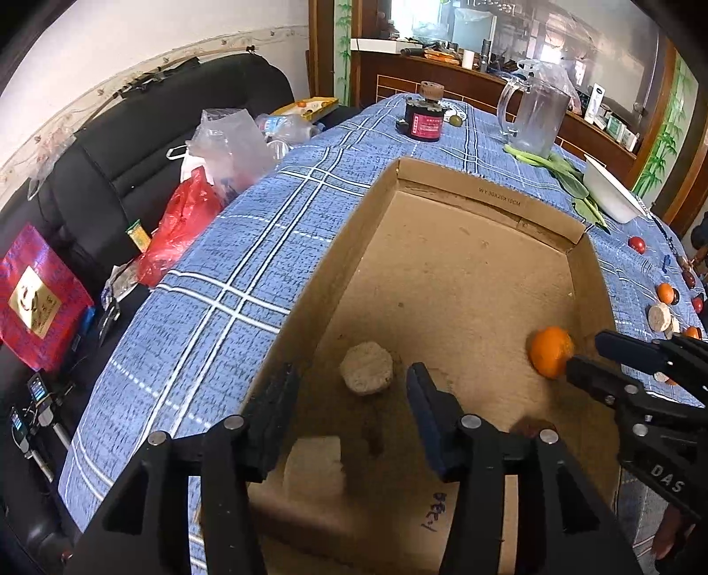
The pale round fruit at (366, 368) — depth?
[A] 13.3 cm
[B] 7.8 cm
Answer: A
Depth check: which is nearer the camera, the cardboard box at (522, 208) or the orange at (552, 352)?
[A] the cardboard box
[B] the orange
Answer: B
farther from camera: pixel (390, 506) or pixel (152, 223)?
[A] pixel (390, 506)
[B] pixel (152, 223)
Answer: B
